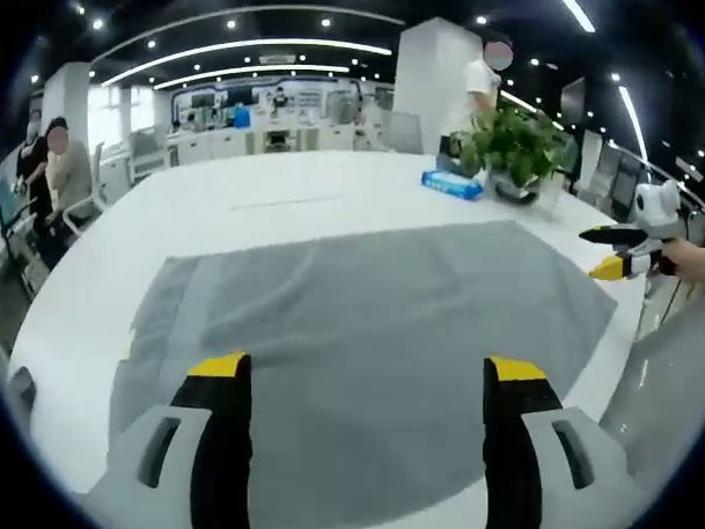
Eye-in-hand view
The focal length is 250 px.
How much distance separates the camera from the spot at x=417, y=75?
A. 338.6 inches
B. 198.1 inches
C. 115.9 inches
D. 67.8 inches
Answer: C
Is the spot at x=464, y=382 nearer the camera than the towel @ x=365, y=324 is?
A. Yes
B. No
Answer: A
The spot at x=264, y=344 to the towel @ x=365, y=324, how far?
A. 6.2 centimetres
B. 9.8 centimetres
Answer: B
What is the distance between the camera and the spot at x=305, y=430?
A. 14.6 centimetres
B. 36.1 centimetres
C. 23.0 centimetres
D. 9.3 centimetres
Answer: A
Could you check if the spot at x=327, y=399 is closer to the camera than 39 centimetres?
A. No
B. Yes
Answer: B
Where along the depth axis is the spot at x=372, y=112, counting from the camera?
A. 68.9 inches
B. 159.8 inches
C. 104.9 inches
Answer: C
